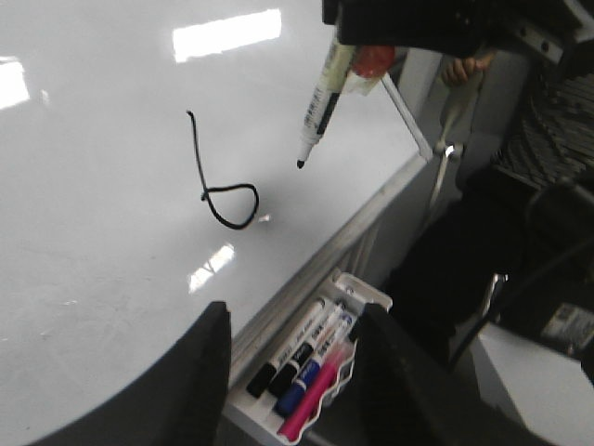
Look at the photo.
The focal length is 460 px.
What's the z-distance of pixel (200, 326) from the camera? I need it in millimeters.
96 mm
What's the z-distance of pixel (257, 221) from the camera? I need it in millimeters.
323 mm
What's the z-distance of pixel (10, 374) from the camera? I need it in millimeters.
192 mm
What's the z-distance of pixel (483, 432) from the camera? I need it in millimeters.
64 mm
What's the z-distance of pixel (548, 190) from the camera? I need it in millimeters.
447 mm
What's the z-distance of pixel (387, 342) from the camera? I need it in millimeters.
91 mm
